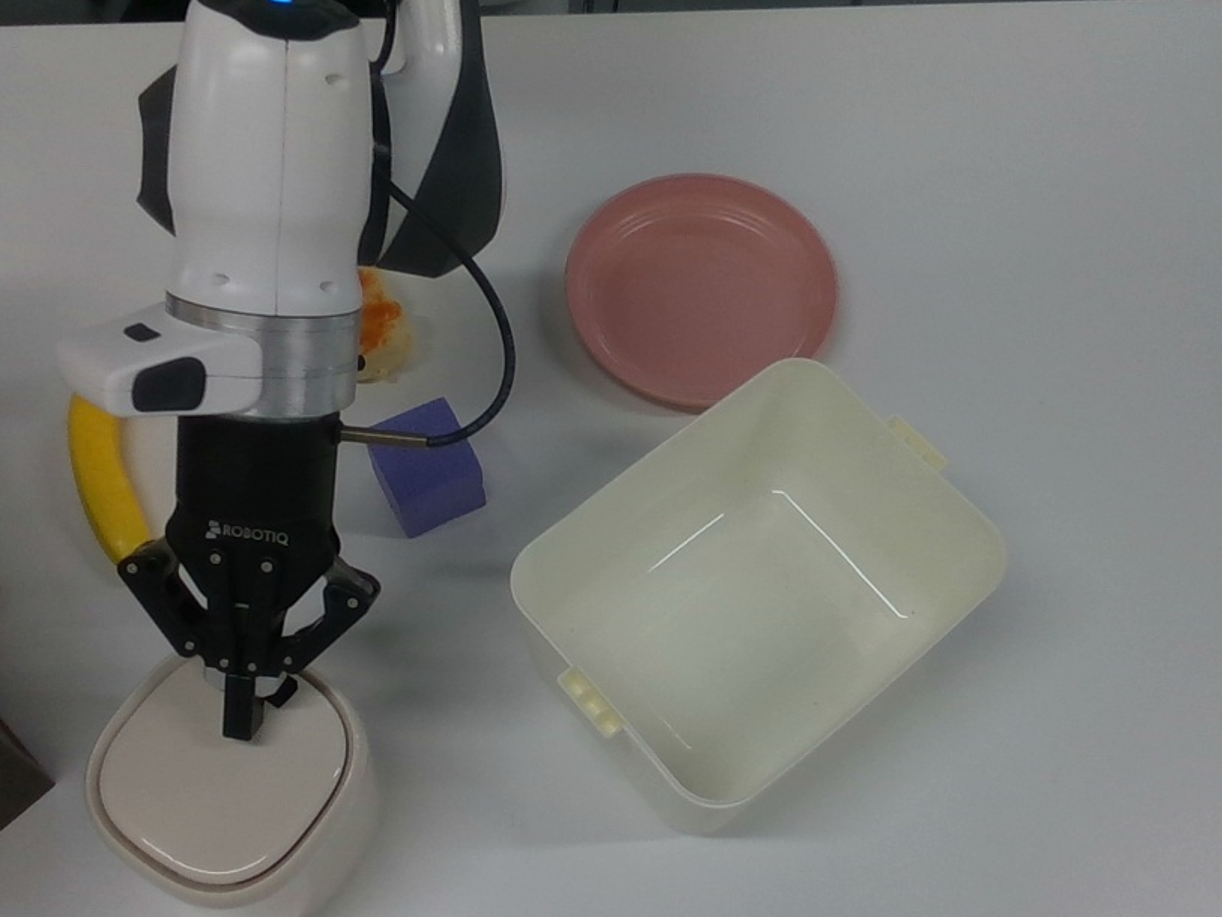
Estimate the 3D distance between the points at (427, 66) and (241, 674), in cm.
32.2
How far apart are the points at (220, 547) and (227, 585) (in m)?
0.019
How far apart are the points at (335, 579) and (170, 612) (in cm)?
8.5
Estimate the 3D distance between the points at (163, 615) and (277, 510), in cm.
9.7
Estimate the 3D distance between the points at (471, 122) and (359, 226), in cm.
10.6
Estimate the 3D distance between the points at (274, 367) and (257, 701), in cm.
18.9
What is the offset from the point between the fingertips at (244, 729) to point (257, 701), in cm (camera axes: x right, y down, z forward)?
1.0, -1.7, -1.4
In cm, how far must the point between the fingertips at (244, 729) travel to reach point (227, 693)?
2.9
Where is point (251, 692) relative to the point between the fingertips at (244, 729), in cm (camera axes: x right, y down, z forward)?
0.9, -2.2, -2.0
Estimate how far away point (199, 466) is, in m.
0.620
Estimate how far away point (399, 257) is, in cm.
69.8
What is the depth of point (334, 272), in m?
0.598
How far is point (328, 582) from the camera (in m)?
0.664
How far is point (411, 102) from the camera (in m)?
0.669
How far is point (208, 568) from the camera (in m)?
0.651
